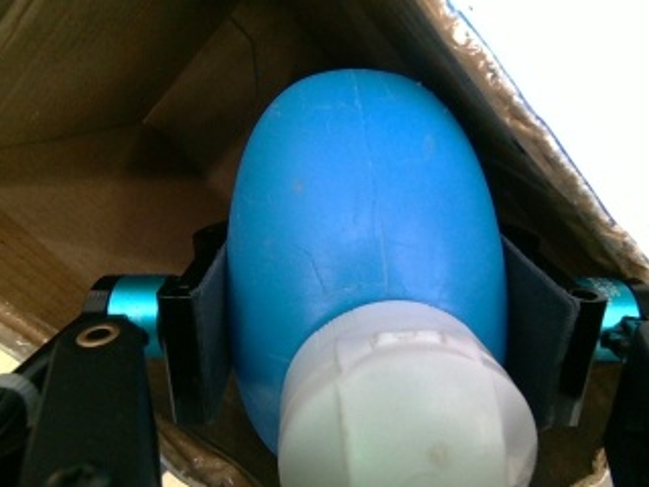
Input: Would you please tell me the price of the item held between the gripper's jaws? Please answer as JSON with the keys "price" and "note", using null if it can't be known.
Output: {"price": null, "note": "The price can't be told from the photo."}
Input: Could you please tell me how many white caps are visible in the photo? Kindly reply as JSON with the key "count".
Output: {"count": 1}
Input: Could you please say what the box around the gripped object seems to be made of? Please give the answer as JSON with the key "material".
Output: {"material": "cardboard"}
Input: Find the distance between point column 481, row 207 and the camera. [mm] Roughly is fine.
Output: Roughly 87 mm.
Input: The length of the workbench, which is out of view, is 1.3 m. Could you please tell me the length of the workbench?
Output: The workbench is 1.3 m long.
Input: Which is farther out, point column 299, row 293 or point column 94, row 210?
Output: Point column 94, row 210.
